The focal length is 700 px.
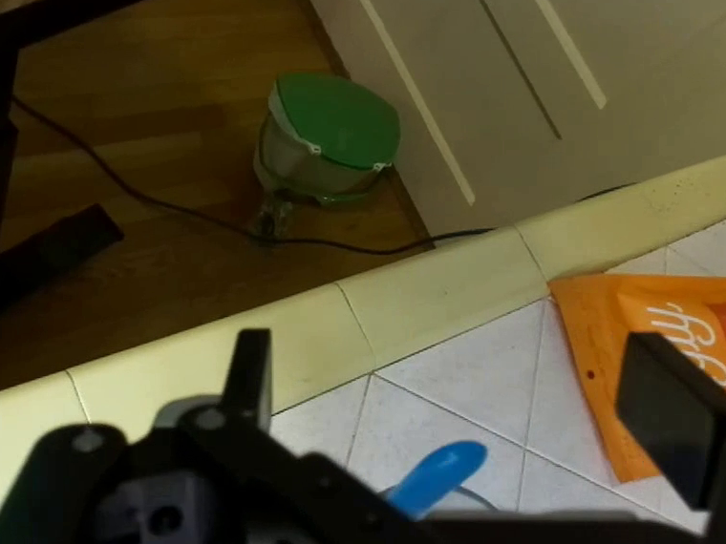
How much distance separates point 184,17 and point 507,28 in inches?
28.13

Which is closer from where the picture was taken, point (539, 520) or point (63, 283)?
point (539, 520)

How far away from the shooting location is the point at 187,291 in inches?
51.78

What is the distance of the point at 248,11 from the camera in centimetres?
165.0

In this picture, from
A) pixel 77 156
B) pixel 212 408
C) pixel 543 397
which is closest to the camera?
pixel 212 408

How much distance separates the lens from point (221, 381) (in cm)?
33.5

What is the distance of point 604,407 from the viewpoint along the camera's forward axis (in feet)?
1.485

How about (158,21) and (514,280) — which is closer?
(514,280)

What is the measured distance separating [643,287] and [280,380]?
0.938 ft

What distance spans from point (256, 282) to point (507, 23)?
2.221ft

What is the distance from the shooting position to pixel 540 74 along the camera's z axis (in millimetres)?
1285

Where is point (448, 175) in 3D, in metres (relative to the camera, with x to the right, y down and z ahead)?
(0.182, -0.209, 1.534)

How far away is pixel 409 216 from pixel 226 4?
0.651m

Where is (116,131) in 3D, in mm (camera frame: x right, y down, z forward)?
(-492, -280, 1367)

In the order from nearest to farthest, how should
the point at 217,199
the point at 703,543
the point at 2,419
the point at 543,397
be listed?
1. the point at 703,543
2. the point at 2,419
3. the point at 543,397
4. the point at 217,199

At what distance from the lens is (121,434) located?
111mm

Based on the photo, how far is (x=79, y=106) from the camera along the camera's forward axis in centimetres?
134.7

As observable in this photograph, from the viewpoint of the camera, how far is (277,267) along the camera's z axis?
143.0cm

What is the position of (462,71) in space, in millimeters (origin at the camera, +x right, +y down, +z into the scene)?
(195, -398, 1416)

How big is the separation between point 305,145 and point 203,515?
47.72 inches

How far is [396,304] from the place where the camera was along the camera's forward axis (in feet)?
1.338

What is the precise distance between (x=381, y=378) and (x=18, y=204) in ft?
3.469
